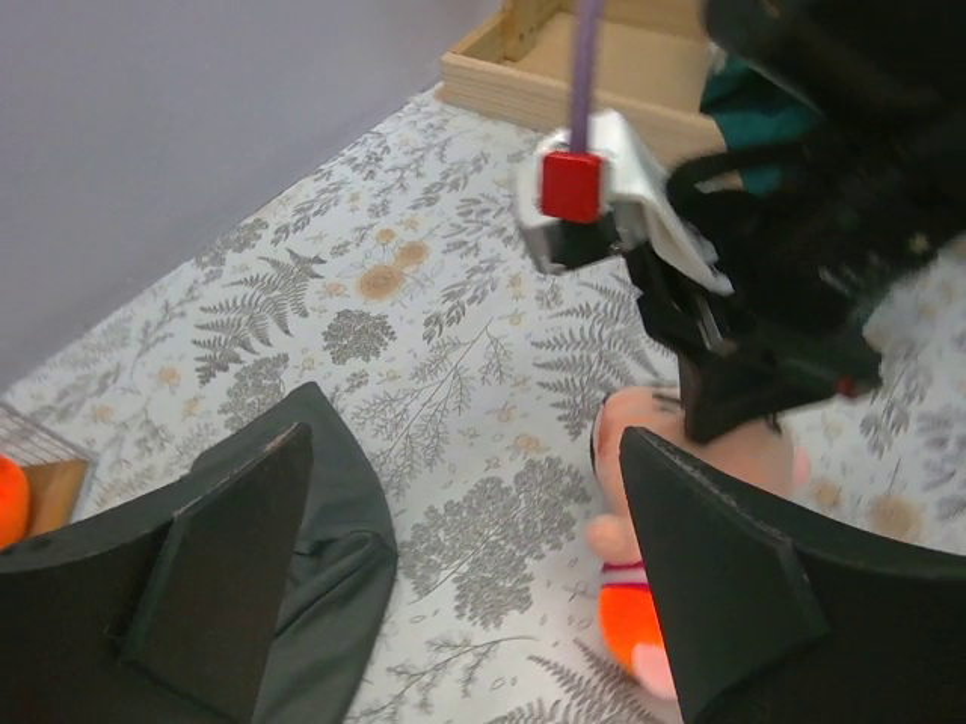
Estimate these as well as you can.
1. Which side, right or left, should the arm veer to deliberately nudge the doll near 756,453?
right
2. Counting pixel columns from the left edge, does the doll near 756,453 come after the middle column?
yes
